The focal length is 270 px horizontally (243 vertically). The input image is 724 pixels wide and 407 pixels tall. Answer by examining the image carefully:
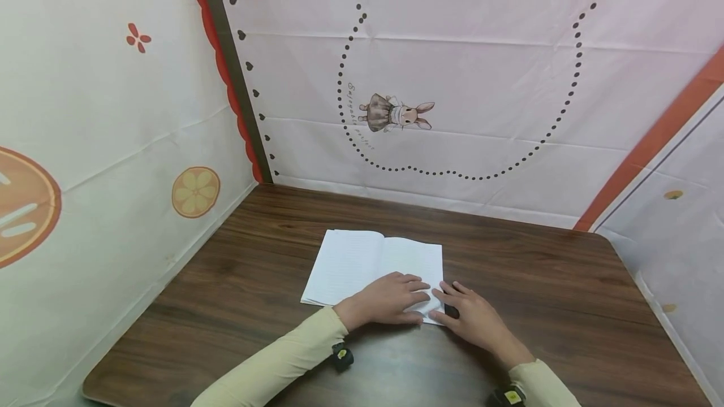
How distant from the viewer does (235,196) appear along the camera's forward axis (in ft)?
2.411

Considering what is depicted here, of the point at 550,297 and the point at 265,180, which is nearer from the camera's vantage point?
the point at 550,297

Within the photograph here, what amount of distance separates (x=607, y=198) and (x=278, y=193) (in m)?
0.862

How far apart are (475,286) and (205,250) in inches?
24.70

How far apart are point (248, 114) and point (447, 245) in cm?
61.3

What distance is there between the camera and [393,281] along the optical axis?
19.11 inches

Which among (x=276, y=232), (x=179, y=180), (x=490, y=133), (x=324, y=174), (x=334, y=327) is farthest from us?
(x=324, y=174)

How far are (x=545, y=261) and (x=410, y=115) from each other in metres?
0.491

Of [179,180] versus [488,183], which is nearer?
[179,180]

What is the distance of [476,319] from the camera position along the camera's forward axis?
1.467 ft

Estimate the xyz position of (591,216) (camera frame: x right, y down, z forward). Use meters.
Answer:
(0.567, 0.039, 0.679)

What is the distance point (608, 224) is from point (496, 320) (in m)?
0.481

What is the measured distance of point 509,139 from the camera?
0.612 meters

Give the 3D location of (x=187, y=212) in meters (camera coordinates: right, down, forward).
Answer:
(-0.394, 0.024, 0.586)

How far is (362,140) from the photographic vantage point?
0.678 m

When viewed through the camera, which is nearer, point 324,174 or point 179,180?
point 179,180

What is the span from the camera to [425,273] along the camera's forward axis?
0.589m

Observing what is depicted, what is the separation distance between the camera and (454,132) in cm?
63.0

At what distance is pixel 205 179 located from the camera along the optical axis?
2.021ft

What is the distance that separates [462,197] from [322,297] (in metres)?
0.457

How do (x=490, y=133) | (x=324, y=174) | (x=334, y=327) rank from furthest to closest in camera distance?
1. (x=324, y=174)
2. (x=490, y=133)
3. (x=334, y=327)

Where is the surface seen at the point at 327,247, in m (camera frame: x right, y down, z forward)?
(-0.095, 0.116, 0.633)

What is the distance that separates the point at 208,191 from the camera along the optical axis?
0.634 m
